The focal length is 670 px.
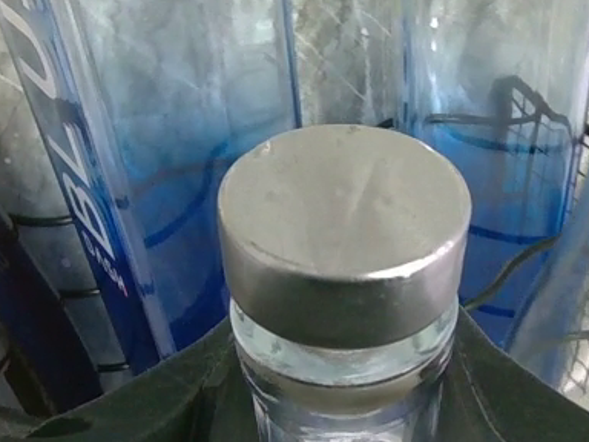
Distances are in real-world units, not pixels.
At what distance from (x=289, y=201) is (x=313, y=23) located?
18.2 cm

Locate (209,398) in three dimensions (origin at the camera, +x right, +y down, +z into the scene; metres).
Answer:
(-0.010, 0.022, 0.086)

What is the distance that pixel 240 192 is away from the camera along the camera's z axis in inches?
3.32

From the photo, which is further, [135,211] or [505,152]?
[505,152]

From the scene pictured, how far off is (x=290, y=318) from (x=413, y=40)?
0.135 meters

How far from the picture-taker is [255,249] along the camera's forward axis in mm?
79

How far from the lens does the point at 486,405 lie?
7.9cm

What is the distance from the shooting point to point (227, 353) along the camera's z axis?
10.4cm

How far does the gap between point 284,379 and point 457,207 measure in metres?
0.033

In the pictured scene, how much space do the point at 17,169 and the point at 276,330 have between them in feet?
0.638

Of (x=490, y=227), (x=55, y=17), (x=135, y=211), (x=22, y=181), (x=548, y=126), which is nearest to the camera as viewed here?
(x=55, y=17)

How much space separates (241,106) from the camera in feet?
0.829

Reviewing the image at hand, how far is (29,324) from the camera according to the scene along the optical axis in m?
0.226

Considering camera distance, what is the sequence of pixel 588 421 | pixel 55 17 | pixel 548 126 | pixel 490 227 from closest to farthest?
pixel 588 421, pixel 55 17, pixel 548 126, pixel 490 227

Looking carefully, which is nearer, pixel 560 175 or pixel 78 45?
pixel 78 45

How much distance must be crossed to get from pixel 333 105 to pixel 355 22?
0.112ft

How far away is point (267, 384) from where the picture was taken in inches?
3.78

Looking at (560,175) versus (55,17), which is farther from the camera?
(560,175)

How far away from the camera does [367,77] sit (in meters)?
0.268

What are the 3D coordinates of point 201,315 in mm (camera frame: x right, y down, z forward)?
(-28, 29, 209)

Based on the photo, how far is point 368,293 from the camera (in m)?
0.077

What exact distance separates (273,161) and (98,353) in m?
0.203

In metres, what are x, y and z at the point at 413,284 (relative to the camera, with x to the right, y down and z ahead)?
(0.014, 0.008, 0.078)
